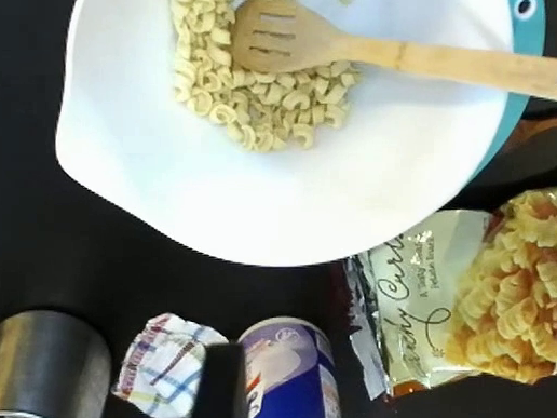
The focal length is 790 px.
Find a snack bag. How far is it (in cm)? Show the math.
Location: (498, 293)
Opposite edges: (482, 211), (503, 377)
Span in pixels = √((503 − 482)² + (377 − 211)²) = 167 px
Actual span ≈ 16.5 cm
Depth = focal length × actual span / span in pixels = 790 × 16.5 / 167 = 78.1 cm
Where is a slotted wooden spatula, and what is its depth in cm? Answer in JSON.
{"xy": [286, 39], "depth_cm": 61.5}
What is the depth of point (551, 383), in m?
0.919
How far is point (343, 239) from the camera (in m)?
0.609
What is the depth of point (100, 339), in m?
0.833
